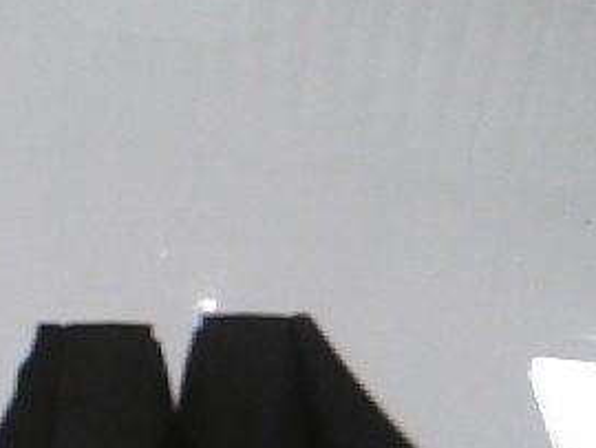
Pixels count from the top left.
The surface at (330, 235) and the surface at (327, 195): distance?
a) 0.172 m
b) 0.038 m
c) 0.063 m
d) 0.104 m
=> b) 0.038 m
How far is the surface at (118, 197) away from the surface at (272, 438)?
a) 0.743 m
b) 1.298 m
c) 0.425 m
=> c) 0.425 m
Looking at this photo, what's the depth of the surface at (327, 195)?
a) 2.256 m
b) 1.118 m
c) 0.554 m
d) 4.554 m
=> c) 0.554 m
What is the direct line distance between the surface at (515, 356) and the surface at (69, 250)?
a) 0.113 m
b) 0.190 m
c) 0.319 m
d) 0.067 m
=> b) 0.190 m
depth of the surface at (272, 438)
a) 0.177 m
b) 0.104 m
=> b) 0.104 m
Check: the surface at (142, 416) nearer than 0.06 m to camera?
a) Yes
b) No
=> b) No
